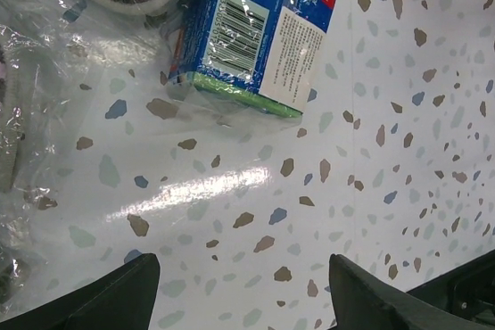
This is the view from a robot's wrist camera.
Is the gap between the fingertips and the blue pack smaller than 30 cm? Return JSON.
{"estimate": true}
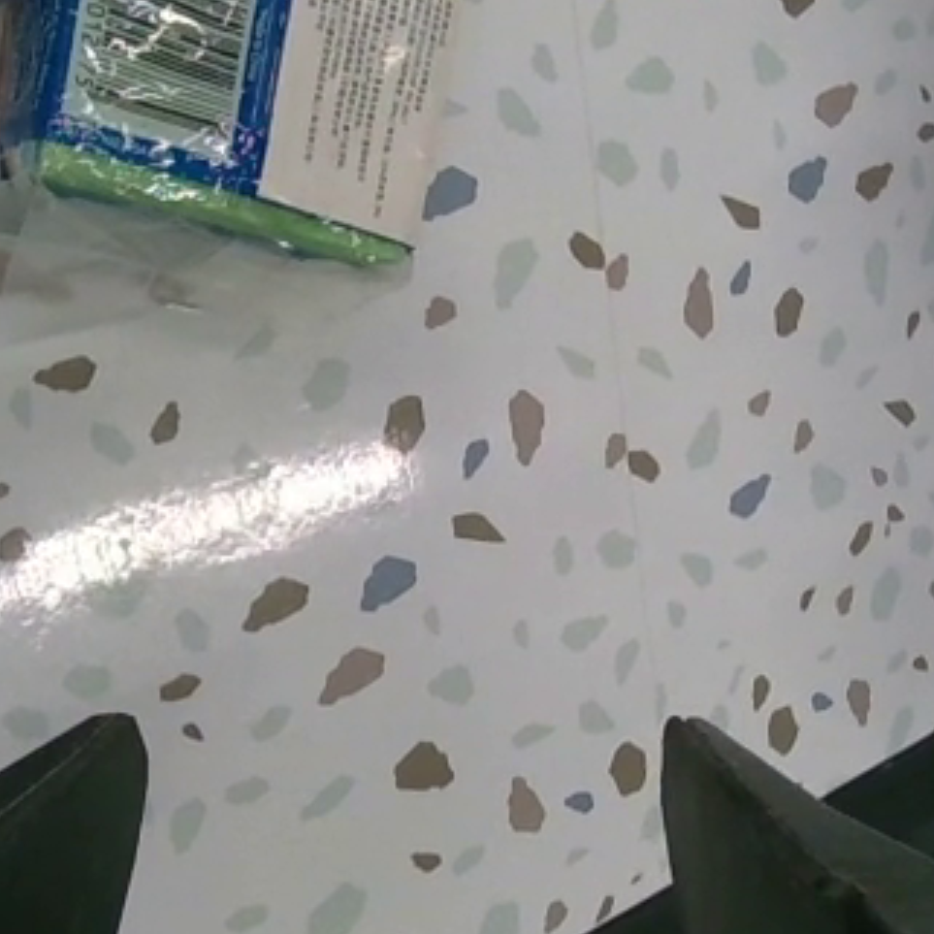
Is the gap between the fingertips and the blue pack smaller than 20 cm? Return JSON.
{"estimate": true}
